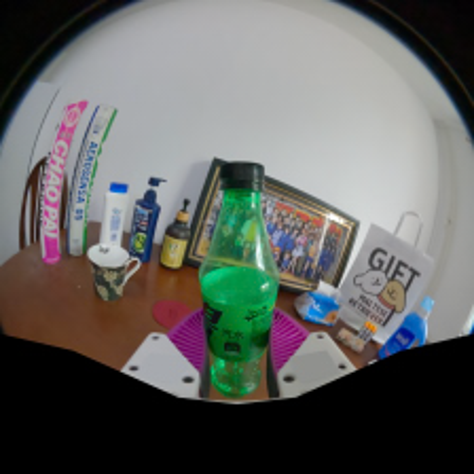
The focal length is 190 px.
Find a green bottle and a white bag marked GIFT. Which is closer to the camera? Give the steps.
Green bottle: at (240, 278), depth ≈ 9.6 cm
White bag marked GIFT: at (388, 274), depth ≈ 45.0 cm
Depths: 9.6 < 45.0
Closer: green bottle
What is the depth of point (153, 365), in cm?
6.7
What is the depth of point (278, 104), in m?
0.551
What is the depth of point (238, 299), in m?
0.095
